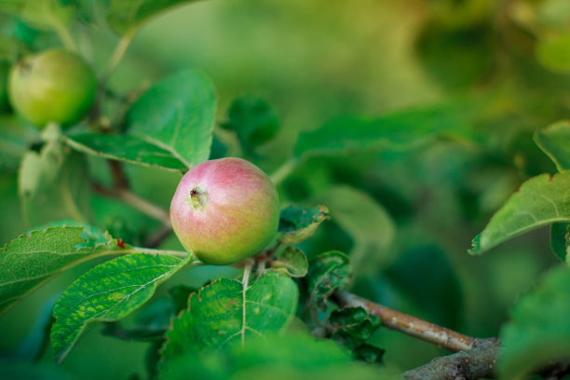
Which one's further back, the twig at (410, 324) or the green leaf at (386, 130)?
the green leaf

How wide is the small green fruit at (224, 210), so I know how far to open the claw (m)?
0.037 meters

For this image, determine the depth of the small green fruit at (224, 210). Answer in m.
0.257 meters

How wide do my fingers need to spread to hold the twig at (410, 324) (m)?
0.006 meters

